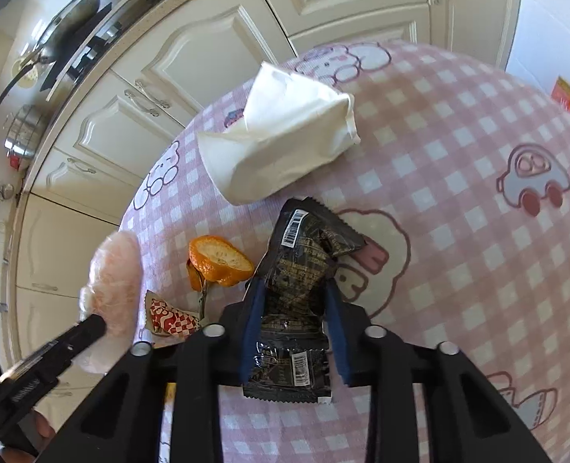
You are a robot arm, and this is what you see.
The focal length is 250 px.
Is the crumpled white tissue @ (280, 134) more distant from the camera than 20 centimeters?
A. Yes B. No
B

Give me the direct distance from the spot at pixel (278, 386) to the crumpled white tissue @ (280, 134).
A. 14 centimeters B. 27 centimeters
A

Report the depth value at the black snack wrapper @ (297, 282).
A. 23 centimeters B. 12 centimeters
B

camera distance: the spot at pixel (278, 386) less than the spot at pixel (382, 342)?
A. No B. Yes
A

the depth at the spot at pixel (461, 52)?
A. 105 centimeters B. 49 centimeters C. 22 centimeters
B

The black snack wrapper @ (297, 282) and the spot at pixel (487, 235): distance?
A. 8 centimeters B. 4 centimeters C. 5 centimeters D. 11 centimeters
D

